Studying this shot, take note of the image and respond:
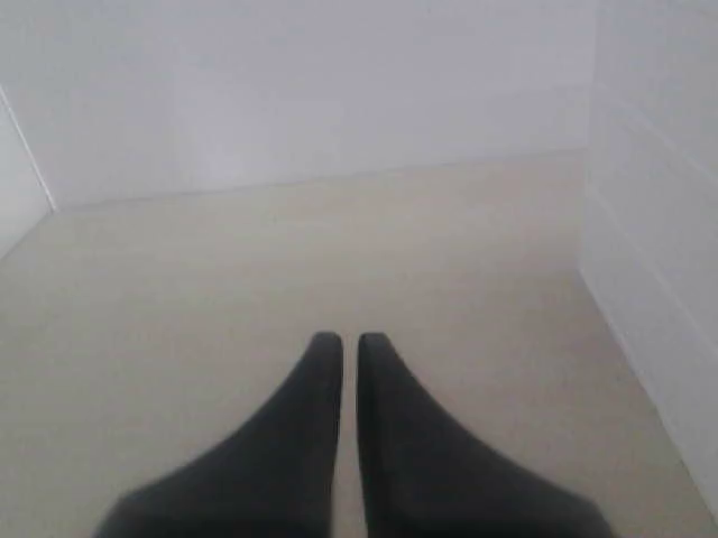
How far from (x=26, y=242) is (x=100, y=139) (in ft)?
0.394

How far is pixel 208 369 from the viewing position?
0.330 meters

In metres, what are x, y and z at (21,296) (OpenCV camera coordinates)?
(-0.265, 0.041, 0.441)

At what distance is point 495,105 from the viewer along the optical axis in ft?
1.694

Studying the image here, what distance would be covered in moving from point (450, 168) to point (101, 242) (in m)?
0.332

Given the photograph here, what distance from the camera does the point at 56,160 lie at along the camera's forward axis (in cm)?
54.4

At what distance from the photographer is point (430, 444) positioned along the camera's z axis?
0.072 meters

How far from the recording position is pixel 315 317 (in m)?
0.359

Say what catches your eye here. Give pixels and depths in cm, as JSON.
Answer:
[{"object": "white wall", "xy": [293, 101], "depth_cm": 51.4}]

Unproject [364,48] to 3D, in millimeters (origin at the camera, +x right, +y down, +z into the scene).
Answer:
(6, -174, 492)

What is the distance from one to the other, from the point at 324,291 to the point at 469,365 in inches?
4.83

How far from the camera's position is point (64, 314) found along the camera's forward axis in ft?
1.350

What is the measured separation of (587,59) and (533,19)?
0.206ft

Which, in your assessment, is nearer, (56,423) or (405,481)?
(405,481)

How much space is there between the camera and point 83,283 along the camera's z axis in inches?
17.59

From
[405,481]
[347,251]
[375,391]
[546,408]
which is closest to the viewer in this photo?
[405,481]

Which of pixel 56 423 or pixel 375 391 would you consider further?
pixel 56 423

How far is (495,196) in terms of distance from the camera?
469 millimetres
